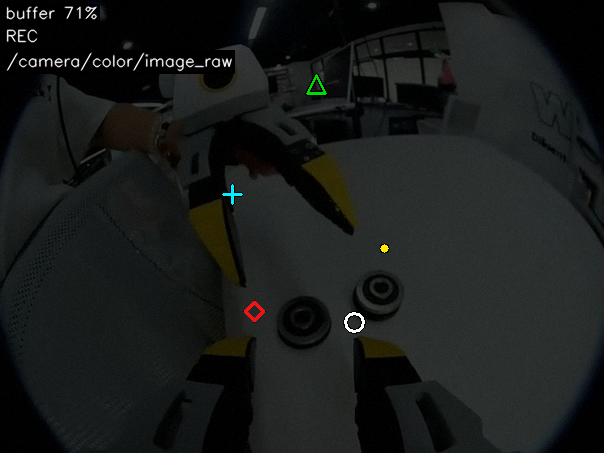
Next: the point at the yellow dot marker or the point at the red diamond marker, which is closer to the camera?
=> the point at the red diamond marker
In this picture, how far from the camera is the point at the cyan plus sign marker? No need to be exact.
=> 374 millimeters
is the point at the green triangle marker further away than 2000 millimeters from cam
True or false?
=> true
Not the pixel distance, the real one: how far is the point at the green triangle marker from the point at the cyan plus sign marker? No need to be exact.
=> 5037 millimeters
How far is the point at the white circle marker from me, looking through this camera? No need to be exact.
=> 154 millimeters
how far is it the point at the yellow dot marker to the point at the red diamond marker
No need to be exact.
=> 152 millimeters
